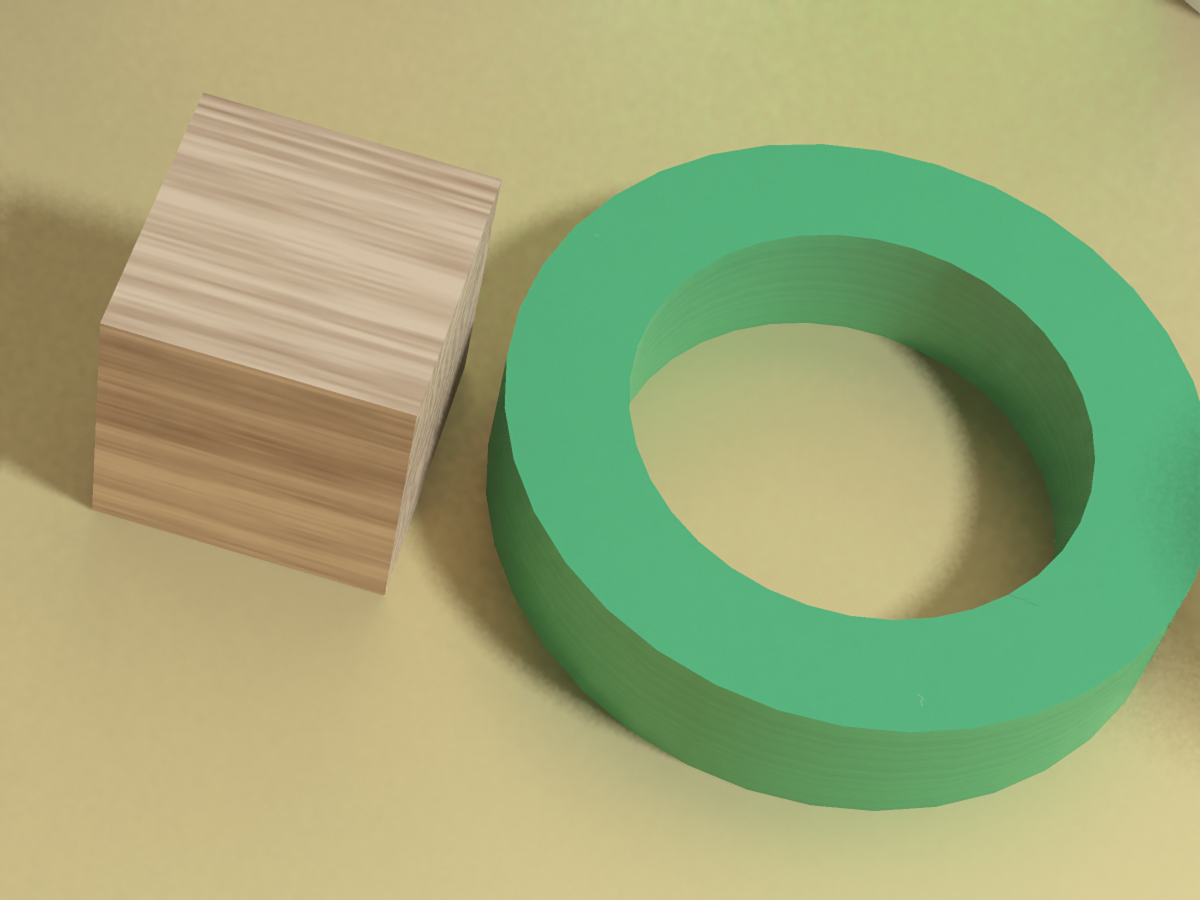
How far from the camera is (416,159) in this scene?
0.495 m

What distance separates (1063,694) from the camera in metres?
0.485

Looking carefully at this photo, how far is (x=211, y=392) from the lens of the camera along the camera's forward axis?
0.474 m

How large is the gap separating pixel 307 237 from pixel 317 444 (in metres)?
0.032

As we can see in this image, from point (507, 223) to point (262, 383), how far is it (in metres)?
0.096

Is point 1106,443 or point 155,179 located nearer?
point 1106,443

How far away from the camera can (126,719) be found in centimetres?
48.5

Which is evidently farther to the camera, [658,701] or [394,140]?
[394,140]

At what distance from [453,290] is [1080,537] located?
10.7 centimetres

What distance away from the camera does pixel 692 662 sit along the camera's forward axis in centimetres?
47.8

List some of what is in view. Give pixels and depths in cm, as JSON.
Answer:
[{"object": "cube", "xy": [289, 342], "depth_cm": 47.1}]

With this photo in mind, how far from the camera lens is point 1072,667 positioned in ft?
1.602

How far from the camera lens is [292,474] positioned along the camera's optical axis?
486 mm

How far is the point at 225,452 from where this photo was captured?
1.593 ft

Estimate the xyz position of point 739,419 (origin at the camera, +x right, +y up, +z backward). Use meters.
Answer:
(0.023, 0.005, -0.537)

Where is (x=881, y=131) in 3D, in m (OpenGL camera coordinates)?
(0.051, 0.058, -0.580)

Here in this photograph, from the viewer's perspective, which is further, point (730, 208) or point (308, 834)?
point (730, 208)

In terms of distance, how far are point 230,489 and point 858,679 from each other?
0.101m
